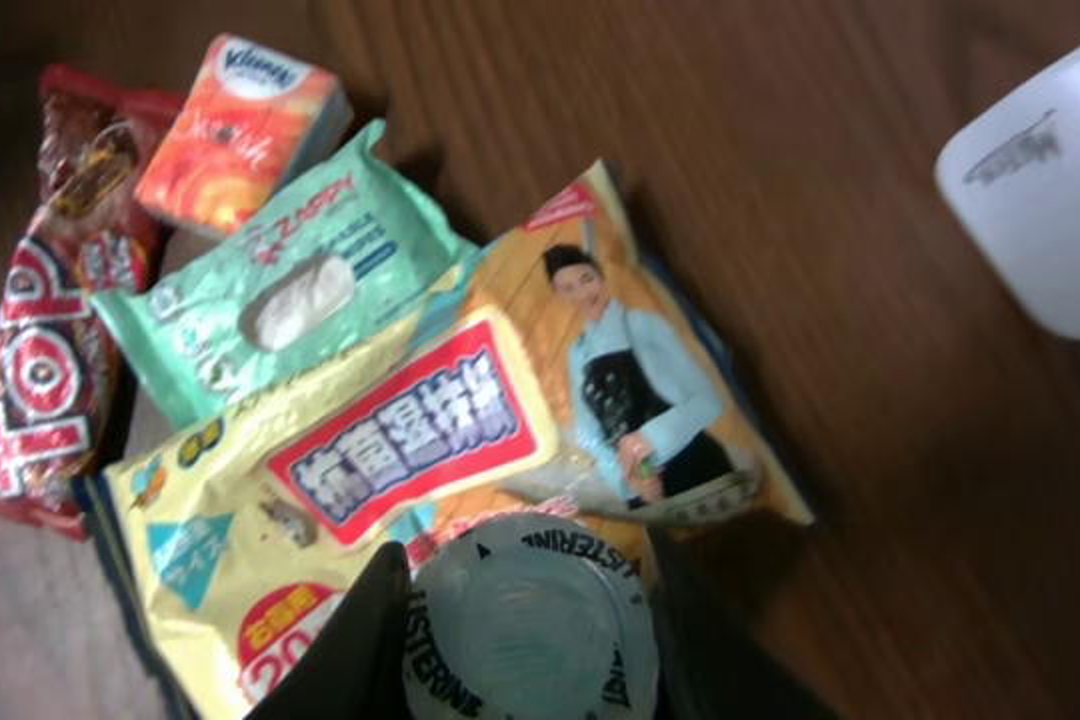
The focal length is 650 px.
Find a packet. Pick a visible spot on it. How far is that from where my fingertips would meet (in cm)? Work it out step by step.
Where the fingertips would meet: pixel (506, 595), depth ≈ 9.5 cm
Packet: pixel (89, 243), depth ≈ 23.7 cm
Forward = object depth - fingertip depth = 23.7 - 9.5 = 14.2 cm
Right of the fingertips ≈ -15.4 cm
Down from the fingertips ≈ -7.7 cm
Total distance = √(forward² + right² + down²) = √(14.2² + (-15.4)² + (-7.7)²) = 22.3 cm
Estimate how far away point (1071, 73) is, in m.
0.20
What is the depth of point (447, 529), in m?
0.19
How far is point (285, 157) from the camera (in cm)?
23.4
